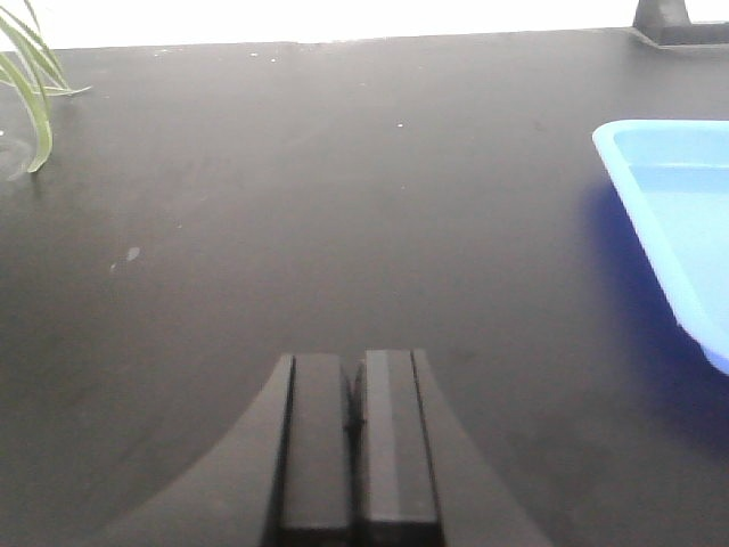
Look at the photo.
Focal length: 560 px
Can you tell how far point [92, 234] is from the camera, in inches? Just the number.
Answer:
16.0
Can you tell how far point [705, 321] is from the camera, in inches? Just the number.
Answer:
10.3
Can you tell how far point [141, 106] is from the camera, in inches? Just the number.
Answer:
23.8
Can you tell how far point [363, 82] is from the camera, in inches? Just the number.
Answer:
24.8
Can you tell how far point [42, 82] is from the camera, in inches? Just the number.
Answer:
24.8
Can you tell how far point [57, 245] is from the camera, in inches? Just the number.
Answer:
15.6
